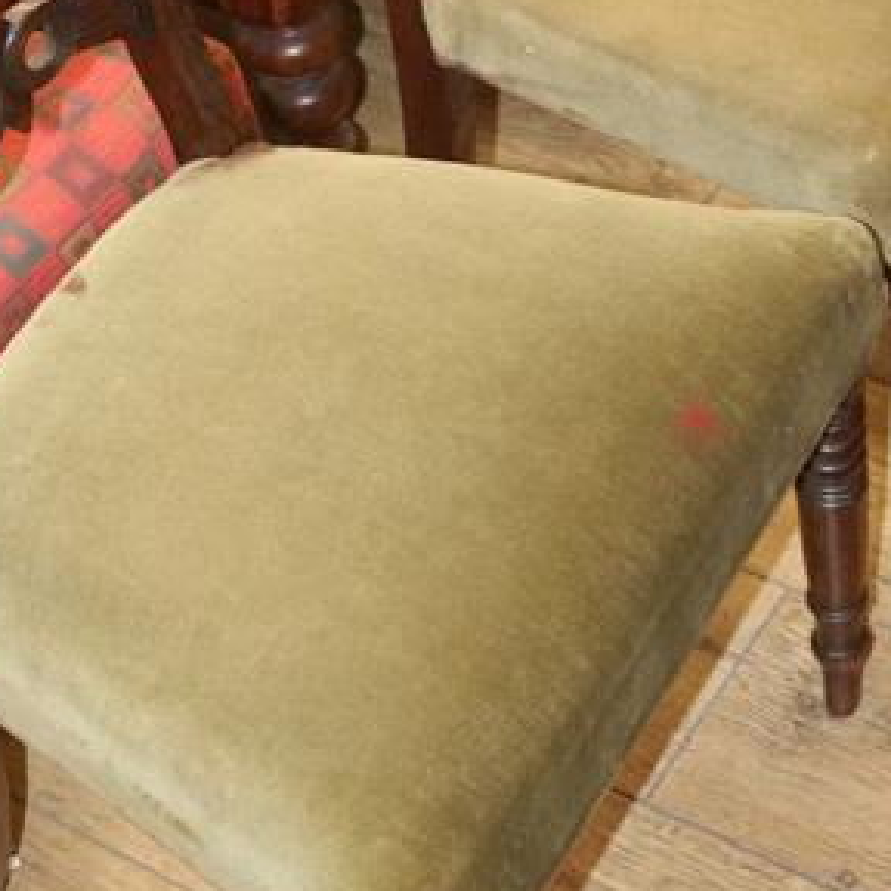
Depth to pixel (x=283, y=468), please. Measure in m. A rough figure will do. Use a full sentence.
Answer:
The distance from the camera to pixel (x=283, y=468) comes out to 1.8 m.
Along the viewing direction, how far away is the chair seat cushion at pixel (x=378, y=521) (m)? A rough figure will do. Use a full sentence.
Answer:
The distance between the lens and the chair seat cushion at pixel (x=378, y=521) is 1.8 m.
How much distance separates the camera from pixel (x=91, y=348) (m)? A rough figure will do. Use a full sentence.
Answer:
The estimated depth of pixel (x=91, y=348) from the camera is 1.9 m.
